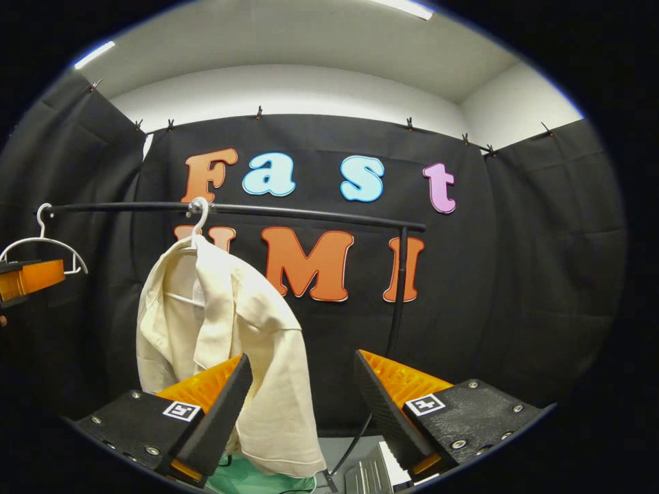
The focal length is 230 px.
(1) Tell me the distance from the viewpoint to the spot at (320, 126). Answer in mm. Answer in JSON.
Solution: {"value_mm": 1043}
(2) how far between the spot at (341, 252) and the spot at (114, 296)
Answer in mm. Answer in JSON.
Solution: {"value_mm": 1149}
(3) What's the depth of the spot at (124, 239) in this frame? Answer in mm. Answer in JSON.
Solution: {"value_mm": 720}
(4) Please give distance of the spot at (320, 126) from the spot at (395, 133). Answer in mm. Answer in JSON.
Solution: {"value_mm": 428}
(5) Kindly provide the distance between the spot at (213, 318) and the spot at (206, 289). Answer in mm. Answer in JSON.
Solution: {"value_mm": 50}
(6) Is the spot at (114, 296) farther from the camera than the spot at (395, 133), or is it the other way around? Answer in JSON.
Solution: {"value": "spot at (395, 133)"}
(7) The spot at (341, 252) vs the spot at (213, 318): is the first one nearer the camera? Answer in JSON.
Solution: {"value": false}
(8) What's the distance to the spot at (206, 289) from the camera position? Answer in mm. Answer in JSON.
Solution: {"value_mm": 263}
